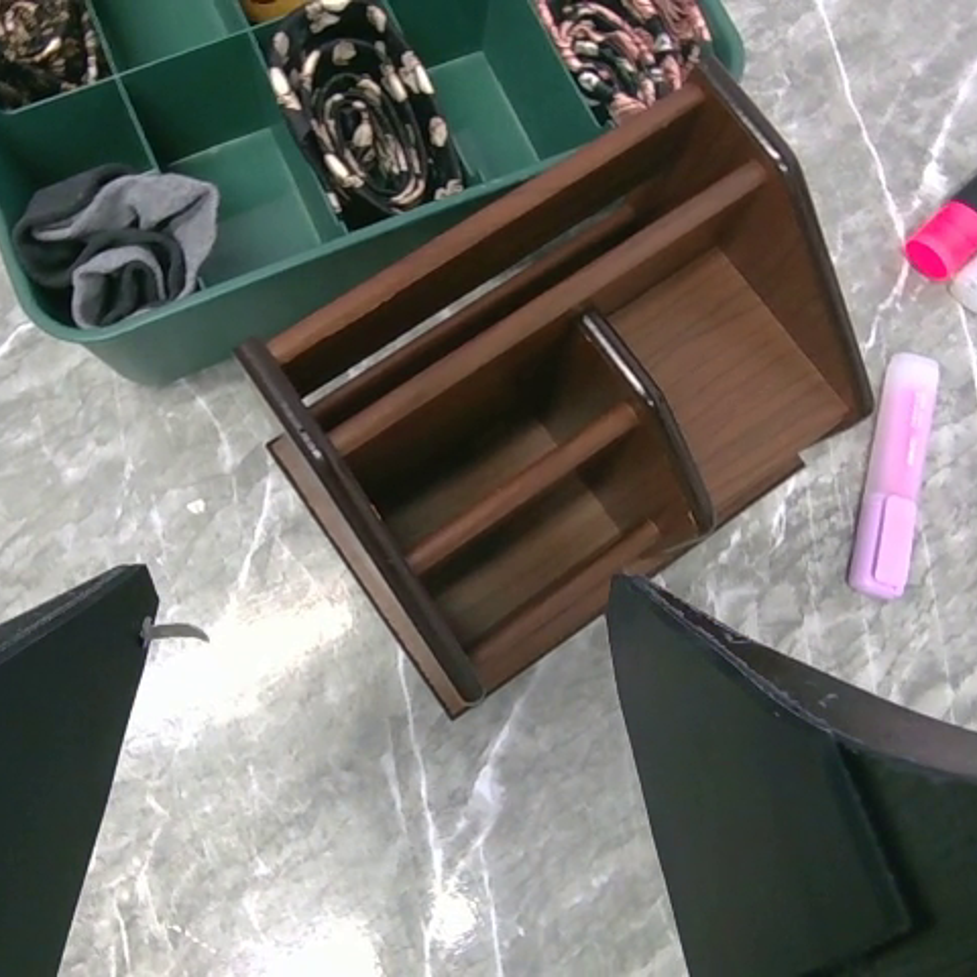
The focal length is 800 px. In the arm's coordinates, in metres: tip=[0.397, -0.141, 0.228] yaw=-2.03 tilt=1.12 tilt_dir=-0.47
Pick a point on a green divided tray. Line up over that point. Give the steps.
Green divided tray: pixel (184, 106)
Where the gripper would land: (383, 647)
Gap right in the picture ≈ -0.097 m
Gap up in the picture ≈ 0.240 m
Picture right, in the arm's axes = (cos(yaw), sin(yaw)) = (cos(-2.03), sin(-2.03)) = (-0.443, -0.896)
Picture up, in the arm's axes = (-sin(yaw), cos(yaw)) = (0.896, -0.443)
Move = gap right × picture right + gap up × picture up = -0.097 × (-0.443, -0.896) + 0.240 × (0.896, -0.443) = (0.258, -0.019) m
New position = tip + move = (0.397, -0.141) + (0.258, -0.019) = (0.655, -0.160) m
Length of the move = √(0.258² + (-0.019)²) = 0.259 m
Lined up already (within 0.02 m)? 0.259 ≥ 0.02, so no
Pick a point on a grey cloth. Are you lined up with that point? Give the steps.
Grey cloth: pixel (121, 239)
Where the gripper would land: (383, 647)
Gap right in the picture ≈ -0.105 m
Gap up in the picture ≈ 0.149 m
Picture right, in the arm's axes = (cos(yaw), sin(yaw)) = (cos(-2.03), sin(-2.03)) = (-0.443, -0.896)
Picture up, in the arm's axes = (-sin(yaw), cos(yaw)) = (0.896, -0.443)
Move = gap right × picture right + gap up × picture up = -0.105 × (-0.443, -0.896) + 0.149 × (0.896, -0.443) = (0.180, 0.028) m
New position = tip + move = (0.397, -0.141) + (0.180, 0.028) = (0.577, -0.113) m
Length of the move = √(0.180² + 0.028²) = 0.182 m
Lined up (within 0.02 m)? 0.182 ≥ 0.02, so no
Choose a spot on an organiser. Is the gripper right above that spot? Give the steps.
Organiser: pixel (556, 395)
Where the gripper would land: (383, 647)
Gap right in the picture ≈ 0.068 m
Gap up in the picture ≈ 0.098 m
Picture right, in the arm's axes = (cos(yaw), sin(yaw)) = (cos(-2.03), sin(-2.03)) = (-0.443, -0.896)
Picture up, in the arm's axes = (-sin(yaw), cos(yaw)) = (0.896, -0.443)
Move = gap right × picture right + gap up × picture up = 0.068 × (-0.443, -0.896) + 0.098 × (0.896, -0.443) = (0.058, -0.104) m
New position = tip + move = (0.397, -0.141) + (0.058, -0.104) = (0.455, -0.245) m
Length of the move = √(0.058² + (-0.104)²) = 0.119 m
Lined up (within 0.02 m)? 0.119 ≥ 0.02, so no
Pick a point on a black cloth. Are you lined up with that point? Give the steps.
Black cloth: pixel (357, 96)
Where the gripper would land: (383, 647)
Gap right in the picture ≈ -0.018 m
Gap up in the picture ≈ 0.243 m
Picture right, in the arm's axes = (cos(yaw), sin(yaw)) = (cos(-2.03), sin(-2.03)) = (-0.443, -0.896)
Picture up, in the arm's axes = (-sin(yaw), cos(yaw)) = (0.896, -0.443)
Move = gap right × picture right + gap up × picture up = -0.018 × (-0.443, -0.896) + 0.243 × (0.896, -0.443) = (0.226, -0.092) m
New position = tip + move = (0.397, -0.141) + (0.226, -0.092) = (0.623, -0.233) m
Length of the move = √(0.226² + (-0.092)²) = 0.244 m
Lined up (within 0.02 m)? 0.244 ≥ 0.02, so no
